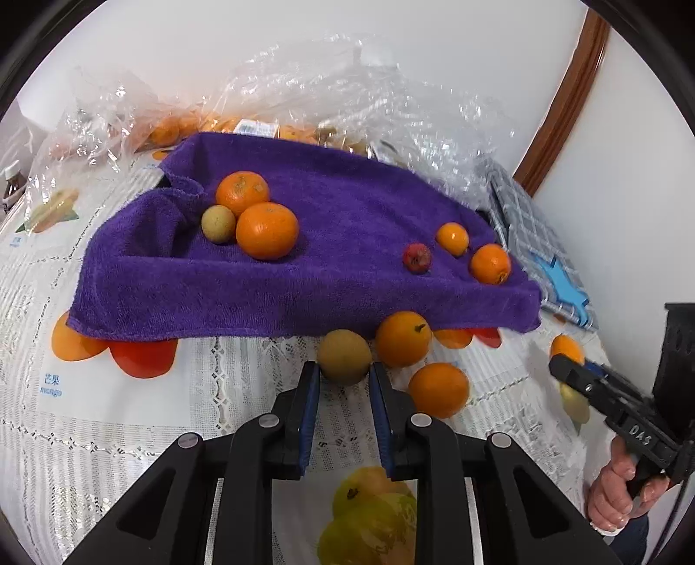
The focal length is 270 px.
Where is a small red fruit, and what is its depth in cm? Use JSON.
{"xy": [417, 257], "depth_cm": 20.2}
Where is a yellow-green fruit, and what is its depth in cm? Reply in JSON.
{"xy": [218, 223], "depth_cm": 14.9}
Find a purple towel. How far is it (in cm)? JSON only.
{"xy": [330, 270], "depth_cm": 13.0}
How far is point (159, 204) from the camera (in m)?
0.127
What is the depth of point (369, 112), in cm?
31.4
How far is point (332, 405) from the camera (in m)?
0.125
